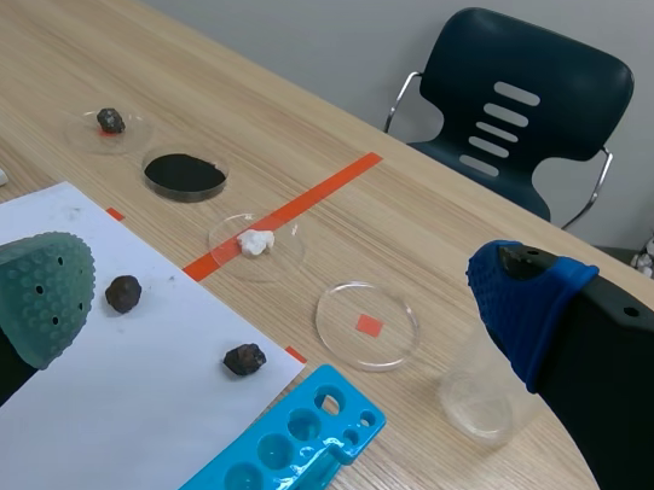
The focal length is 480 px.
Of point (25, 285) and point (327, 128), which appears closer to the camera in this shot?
point (25, 285)

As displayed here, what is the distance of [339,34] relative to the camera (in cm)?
122.1

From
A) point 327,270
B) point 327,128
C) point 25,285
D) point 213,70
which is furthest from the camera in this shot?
point 213,70

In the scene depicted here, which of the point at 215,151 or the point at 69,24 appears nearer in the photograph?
the point at 215,151

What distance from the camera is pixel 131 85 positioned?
0.622 metres

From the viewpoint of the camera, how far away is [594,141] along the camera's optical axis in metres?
1.088

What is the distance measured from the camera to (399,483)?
32.1 centimetres

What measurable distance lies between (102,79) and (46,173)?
0.704 ft

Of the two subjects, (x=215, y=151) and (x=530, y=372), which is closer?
(x=530, y=372)

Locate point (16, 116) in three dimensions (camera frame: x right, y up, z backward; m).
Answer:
(-0.343, 0.142, -0.516)

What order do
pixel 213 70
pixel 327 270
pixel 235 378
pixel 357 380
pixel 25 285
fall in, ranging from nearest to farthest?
pixel 25 285 → pixel 235 378 → pixel 357 380 → pixel 327 270 → pixel 213 70

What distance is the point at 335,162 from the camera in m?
0.596

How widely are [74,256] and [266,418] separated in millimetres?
181

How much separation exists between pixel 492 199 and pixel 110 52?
57.4 centimetres

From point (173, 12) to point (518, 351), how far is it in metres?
1.329

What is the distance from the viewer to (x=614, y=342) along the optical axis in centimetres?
7.5

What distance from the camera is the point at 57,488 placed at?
27.1 cm

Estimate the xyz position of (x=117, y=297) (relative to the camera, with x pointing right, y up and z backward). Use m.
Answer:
(-0.160, -0.040, -0.359)

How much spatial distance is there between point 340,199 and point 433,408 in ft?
0.846

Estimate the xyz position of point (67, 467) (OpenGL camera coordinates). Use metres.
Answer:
(-0.156, -0.134, -0.280)

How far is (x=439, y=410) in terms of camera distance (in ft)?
1.216

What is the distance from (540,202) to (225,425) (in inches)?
44.08

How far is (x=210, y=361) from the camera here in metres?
0.355
